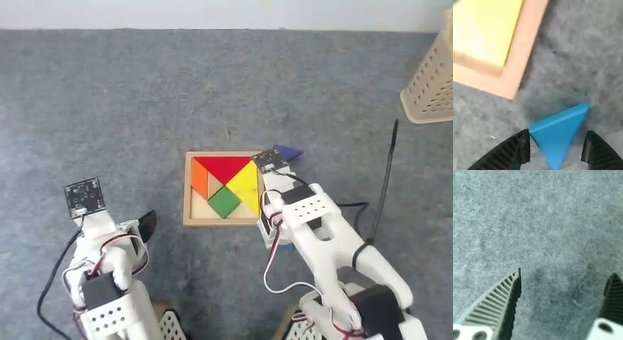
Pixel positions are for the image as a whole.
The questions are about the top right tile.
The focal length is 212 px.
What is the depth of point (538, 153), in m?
0.131
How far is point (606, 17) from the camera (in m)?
0.097
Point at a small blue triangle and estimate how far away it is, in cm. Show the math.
Location: (558, 131)
Edge pixels: (539, 121), (572, 138)
Span in pixels = √((572 − 539)² + (138 − 121)²) = 37 px
True span ≈ 2.1 cm
Distance = focal length × true span ÷ span in pixels = 212 × 2.1 ÷ 37 = 12.0 cm
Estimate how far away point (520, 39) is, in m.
0.094
